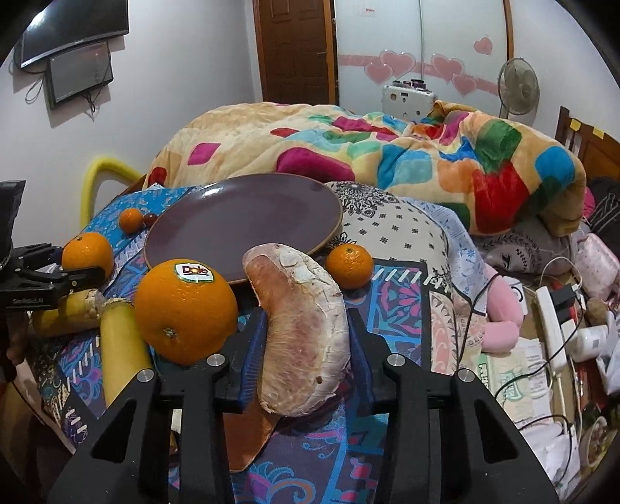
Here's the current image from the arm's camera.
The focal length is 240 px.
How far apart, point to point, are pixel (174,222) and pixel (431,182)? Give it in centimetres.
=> ~43.7 cm
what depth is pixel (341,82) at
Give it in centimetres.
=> Maybe 155.2 cm.
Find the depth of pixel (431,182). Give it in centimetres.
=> It's roughly 40.0 cm from the lens.
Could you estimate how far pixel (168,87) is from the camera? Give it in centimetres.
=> Approximately 117.8 cm.
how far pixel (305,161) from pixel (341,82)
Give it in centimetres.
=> The distance is about 172.1 cm.
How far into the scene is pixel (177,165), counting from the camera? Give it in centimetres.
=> Estimated at 61.6 cm.
